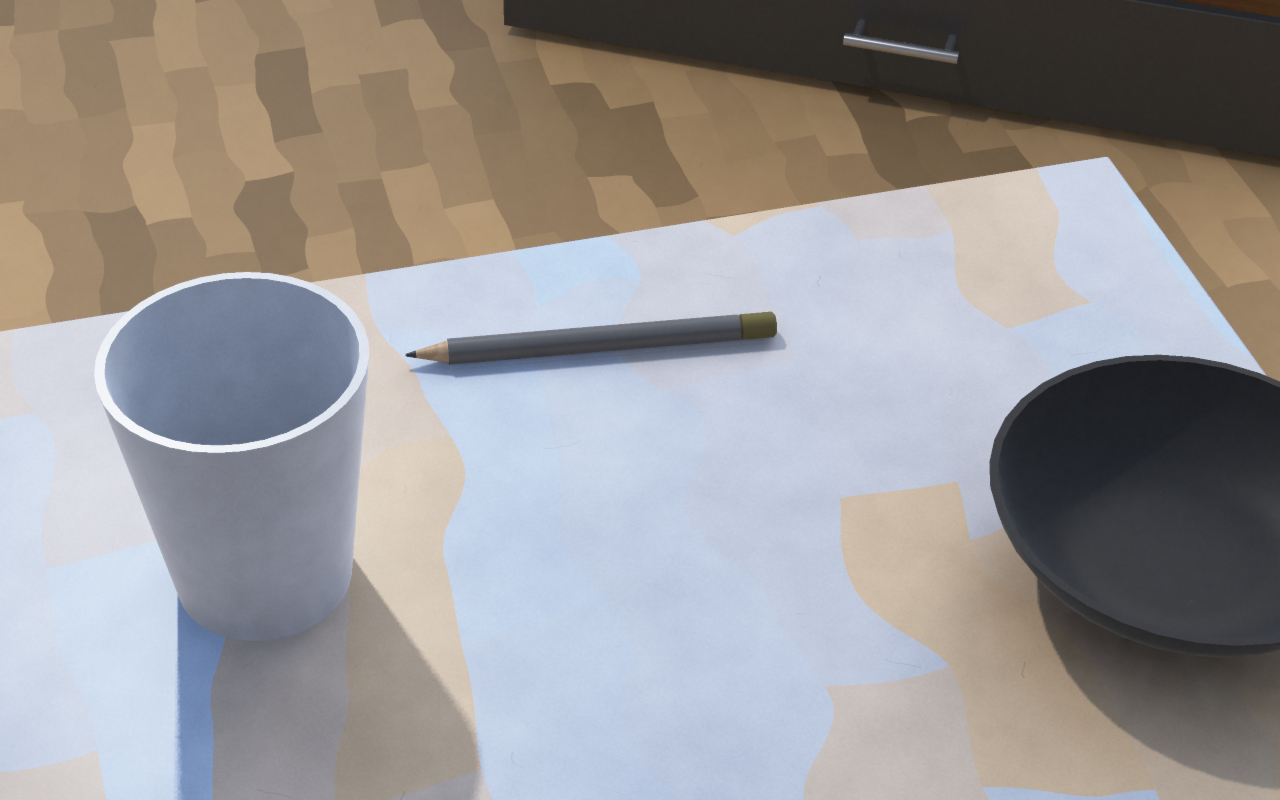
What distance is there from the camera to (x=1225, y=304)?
5.968 ft

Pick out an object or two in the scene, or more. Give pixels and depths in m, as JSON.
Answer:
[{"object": "cup", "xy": [252, 501], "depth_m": 0.658}, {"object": "pen", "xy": [600, 338], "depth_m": 0.816}]

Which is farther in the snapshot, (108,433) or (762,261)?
(762,261)

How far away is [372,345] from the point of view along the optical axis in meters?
0.823

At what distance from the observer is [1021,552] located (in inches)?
27.71

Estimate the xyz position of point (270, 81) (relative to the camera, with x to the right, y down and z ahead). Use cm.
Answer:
(-34.7, -29.9, 203.6)

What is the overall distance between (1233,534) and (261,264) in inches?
47.91

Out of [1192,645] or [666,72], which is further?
[666,72]

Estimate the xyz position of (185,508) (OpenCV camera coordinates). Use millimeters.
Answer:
(-139, 33, 663)

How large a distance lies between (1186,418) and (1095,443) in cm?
3.5

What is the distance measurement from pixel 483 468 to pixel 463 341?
59 mm

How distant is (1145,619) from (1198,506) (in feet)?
0.197

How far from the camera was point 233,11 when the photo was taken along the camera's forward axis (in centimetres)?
212.4

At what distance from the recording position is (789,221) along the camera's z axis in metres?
0.884

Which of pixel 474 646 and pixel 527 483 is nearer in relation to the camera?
pixel 474 646

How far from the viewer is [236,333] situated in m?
0.709

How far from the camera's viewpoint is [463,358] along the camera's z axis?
2.660 feet

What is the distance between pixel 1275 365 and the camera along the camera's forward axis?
1.763 metres
